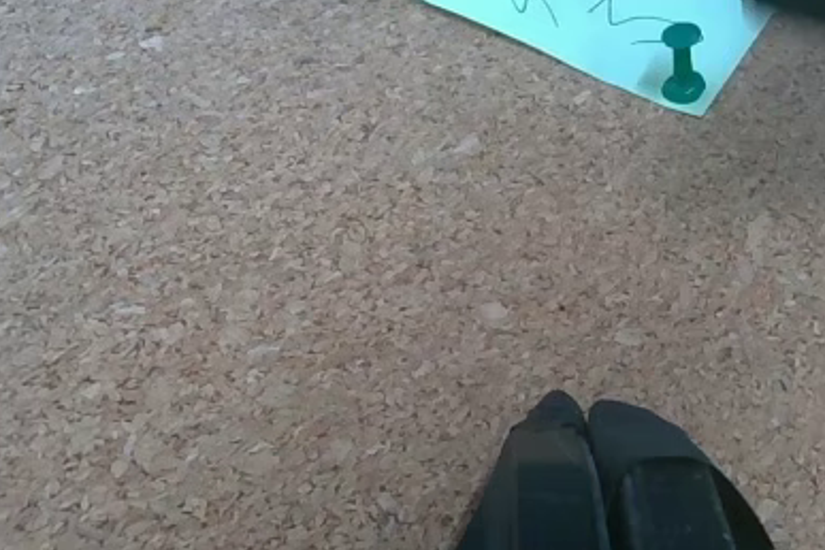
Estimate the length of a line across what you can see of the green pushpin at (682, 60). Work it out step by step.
Physical size: about 1.4 cm
Edges: (681, 22), (684, 103)
Size in pixels = sqrt((684 - 681)^2 + (103 - 22)^2) = 81 px
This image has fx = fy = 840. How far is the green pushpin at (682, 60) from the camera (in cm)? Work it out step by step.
Distance = focal length * physical size / size in pixels = 840 * 1.4 / 81 = 14.5 cm
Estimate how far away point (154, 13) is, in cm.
15.3
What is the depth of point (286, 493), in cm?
9.9
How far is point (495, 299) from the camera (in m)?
0.120
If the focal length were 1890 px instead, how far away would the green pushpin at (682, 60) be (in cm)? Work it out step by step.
Distance = focal length * physical size / size in pixels = 1890 * 1.4 / 81 = 32.7 cm
